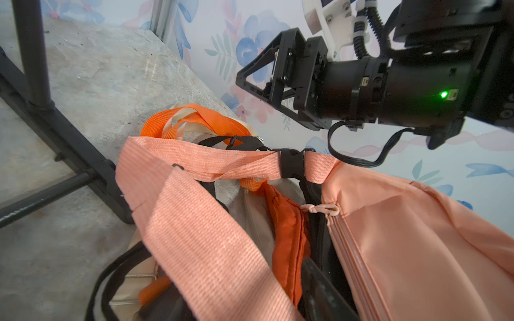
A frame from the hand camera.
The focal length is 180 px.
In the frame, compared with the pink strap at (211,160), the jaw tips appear lower.
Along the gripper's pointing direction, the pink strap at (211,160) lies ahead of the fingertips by 0.170m.
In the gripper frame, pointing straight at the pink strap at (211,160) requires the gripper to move down.
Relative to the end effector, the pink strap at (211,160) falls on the left.
